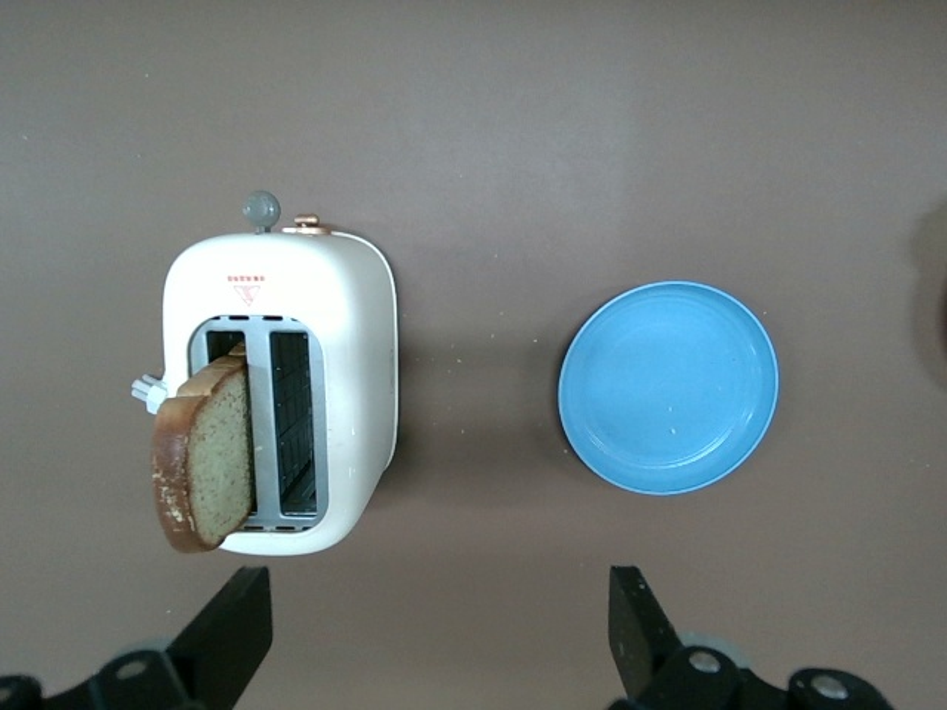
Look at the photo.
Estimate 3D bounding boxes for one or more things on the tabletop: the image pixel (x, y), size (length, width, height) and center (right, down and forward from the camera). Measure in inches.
blue plate: [668, 388]; [7.6, 7.6, 0.7]; [7.0, 1.3, 20.8] in

